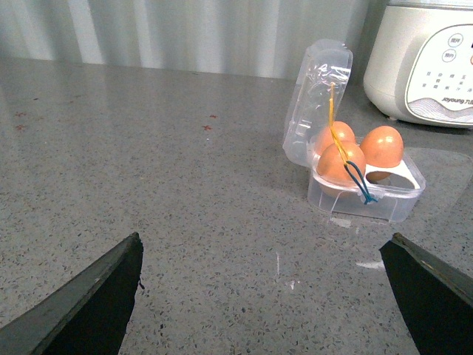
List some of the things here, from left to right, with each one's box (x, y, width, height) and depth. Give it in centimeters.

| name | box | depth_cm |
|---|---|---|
| clear plastic egg carton | [283, 39, 143, 183] | 28.8 |
| brown egg | [315, 121, 40, 34] | 29.3 |
| brown egg | [316, 141, 50, 45] | 26.5 |
| yellow and blue string | [329, 83, 49, 122] | 25.8 |
| brown egg | [360, 126, 44, 55] | 29.0 |

